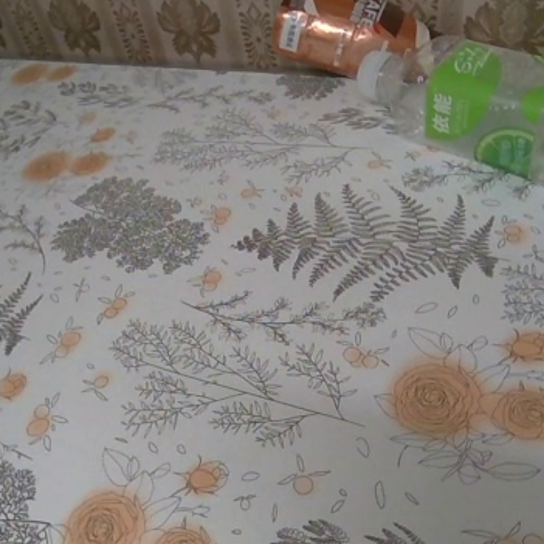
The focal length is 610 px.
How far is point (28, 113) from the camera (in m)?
0.56
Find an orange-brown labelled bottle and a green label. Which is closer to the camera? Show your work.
Orange-brown labelled bottle: at (329, 24), depth ~ 44.0 cm
Green label: at (464, 81), depth ~ 35.8 cm
Compare the depths: 35.8 < 44.0
Closer to the camera: green label
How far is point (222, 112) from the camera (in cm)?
49.4
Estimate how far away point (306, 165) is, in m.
0.43
